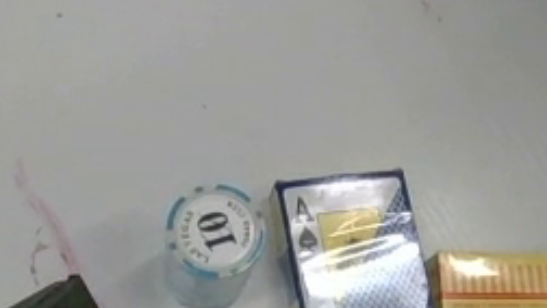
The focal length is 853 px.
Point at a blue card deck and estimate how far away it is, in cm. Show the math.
Location: (356, 265)
Edges: (294, 277), (422, 252)
Span in the image = sqrt((422 - 294)^2 + (277 - 252)^2) = 130 px
Real span: about 6.4 cm
Distance = focal length * real span / span in the image = 853 * 6.4 / 130 = 42.0 cm
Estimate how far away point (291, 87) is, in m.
0.447
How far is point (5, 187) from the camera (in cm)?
39.5
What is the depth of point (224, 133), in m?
0.431
